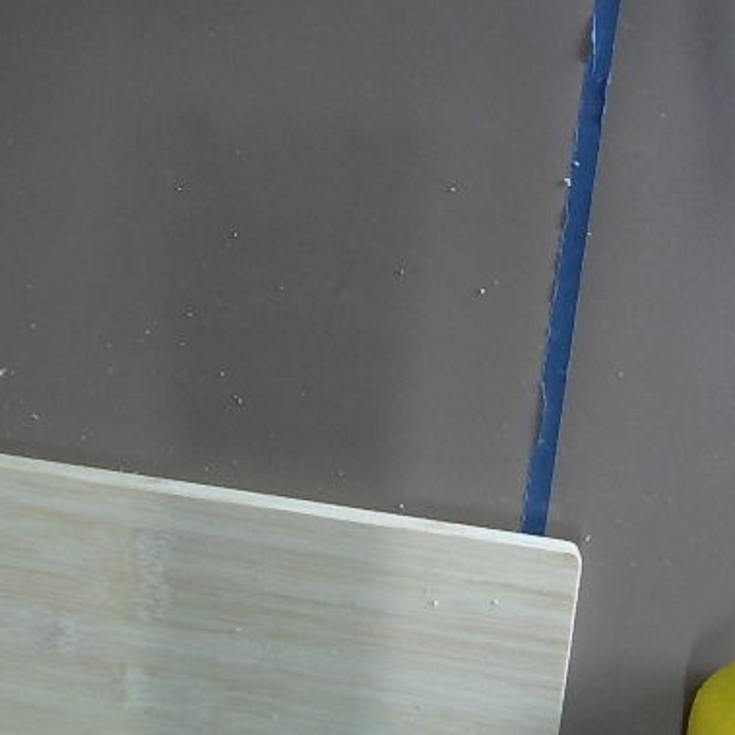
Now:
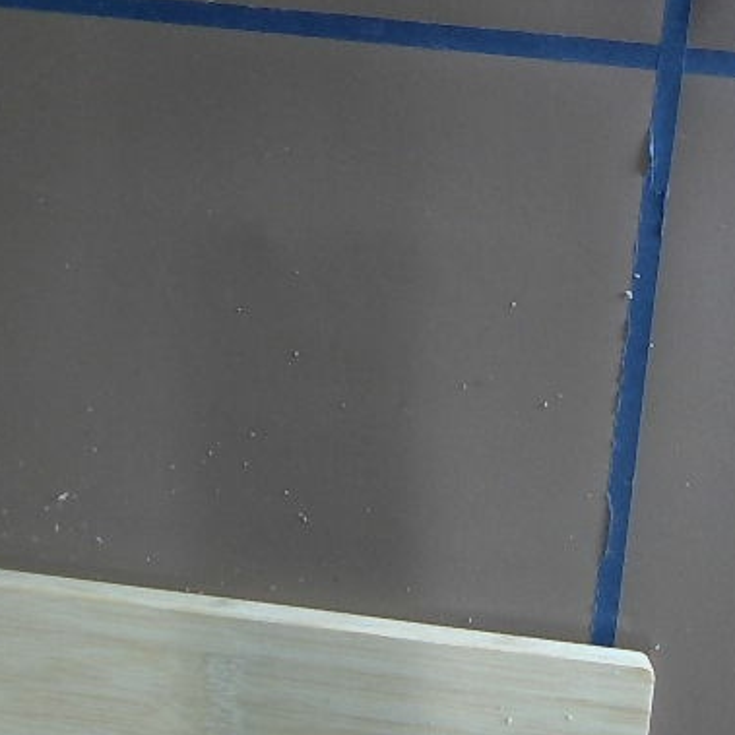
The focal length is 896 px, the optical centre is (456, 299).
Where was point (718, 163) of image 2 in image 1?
[660, 52]
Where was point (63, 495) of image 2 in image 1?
[0, 371]
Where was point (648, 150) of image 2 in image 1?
[591, 37]
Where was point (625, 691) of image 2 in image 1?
[551, 576]
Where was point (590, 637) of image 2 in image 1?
[521, 525]
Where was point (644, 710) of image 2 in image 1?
[570, 596]
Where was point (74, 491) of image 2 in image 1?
[12, 367]
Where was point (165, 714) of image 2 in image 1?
[93, 589]
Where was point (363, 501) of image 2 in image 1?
[298, 384]
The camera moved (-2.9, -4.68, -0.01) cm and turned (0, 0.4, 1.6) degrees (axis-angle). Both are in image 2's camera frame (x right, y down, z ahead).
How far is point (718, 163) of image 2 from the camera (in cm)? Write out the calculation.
Match in image 1: (660, 52)
Lens distortion: small
Without the rotation = (660, 52) rotated by (0, -0.4, -1.6) degrees = (646, 47)
Parallax in y = 47 - 163 = -116 px
Pixels from centre = 47 - 299 = -252 px
Depth = (focal length · move down - pixels from centre · move ahead) / parallax = (896 · (-4.68) - (-252) · (-0.01)) / (-116) = (-4193.28 - 2.52) / (-116) = -4195.8 / (-116) = 36.2 cm
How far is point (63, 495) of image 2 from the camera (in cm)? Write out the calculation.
Match in image 1: (0, 371)
Lens distortion: small
Without the rotation = (0, 371) rotated by (0, -0.4, -1.6) degrees = (-6, 384)
Parallax in y = 384 - 495 = -111 px
Pixels from centre = 384 - 299 = 85 px
Depth = (focal length · move down - pixels from centre · move ahead) / parallax = (896 · (-4.68) - 85 · (-0.01)) / (-111) = (-4193.28 - (-0.85)) / (-111) = -4192.43 / (-111) = 37.8 cm
